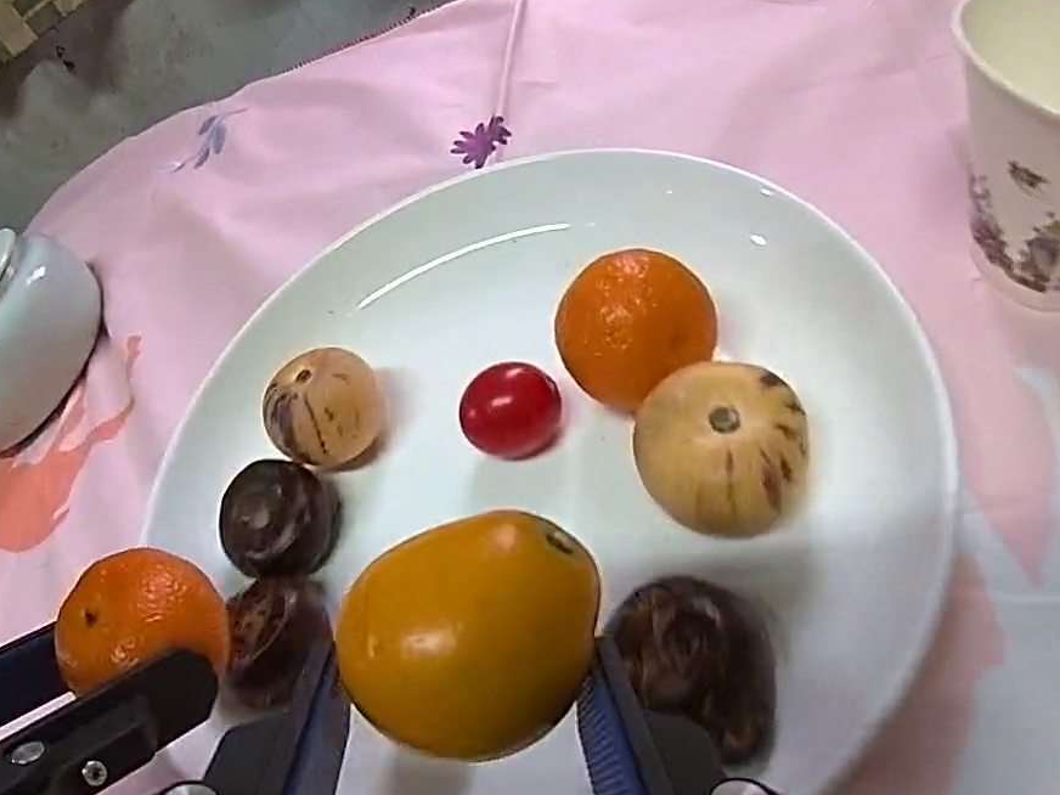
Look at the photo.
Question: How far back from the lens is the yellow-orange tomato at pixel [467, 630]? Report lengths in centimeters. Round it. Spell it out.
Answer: ten centimetres

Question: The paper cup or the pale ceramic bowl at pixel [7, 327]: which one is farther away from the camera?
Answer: the pale ceramic bowl

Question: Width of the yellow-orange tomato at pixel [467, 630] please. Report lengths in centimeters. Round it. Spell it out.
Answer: four centimetres

